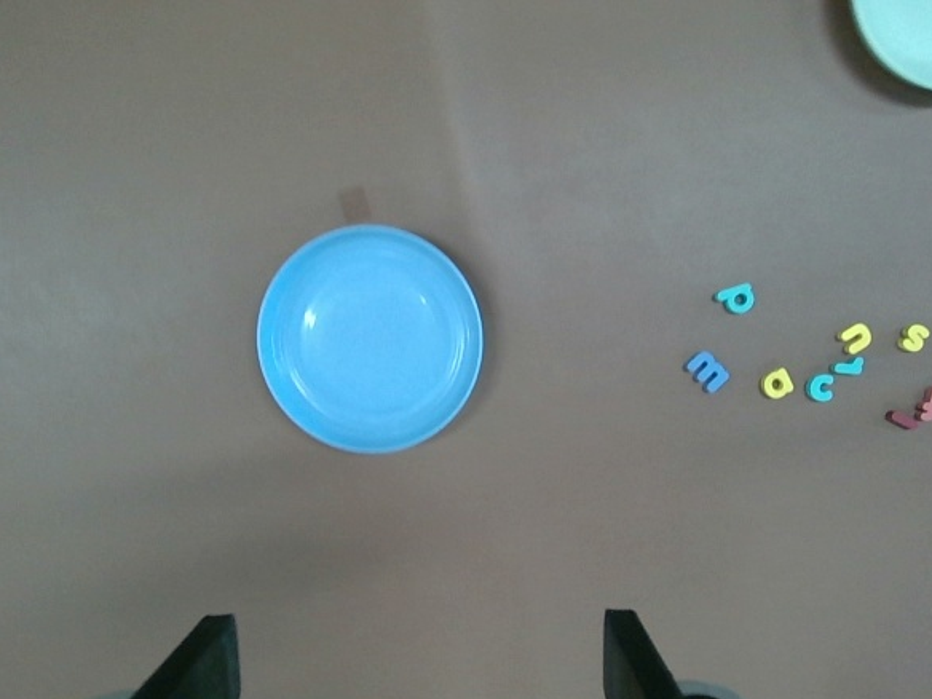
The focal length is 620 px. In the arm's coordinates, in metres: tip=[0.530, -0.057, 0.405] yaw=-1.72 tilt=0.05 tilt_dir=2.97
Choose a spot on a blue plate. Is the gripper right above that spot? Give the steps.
Blue plate: at (371, 323)
Going straight down, the gripper lands at: (452, 397)
Error right in the image ≈ -0.072 m
Error up in the image ≈ 0.067 m
Image right, in the arm's axes = (cos(yaw), sin(yaw)) = (cos(-1.72), sin(-1.72)) = (-0.149, -0.989)
Image up, in the arm's axes = (-sin(yaw), cos(yaw)) = (0.989, -0.149)
Move = error right * image right + error up * image up = -0.072 * (-0.149, -0.989) + 0.067 * (0.989, -0.149) = (0.077, 0.061) m
Target = tip + move = (0.530, -0.057) + (0.077, 0.061) = (0.607, 0.004) m
Length of the move = sqrt(0.077^2 + 0.061^2) = 0.098 m
Lined up (within 0.02 m)? 0.098 >= 0.02, so no
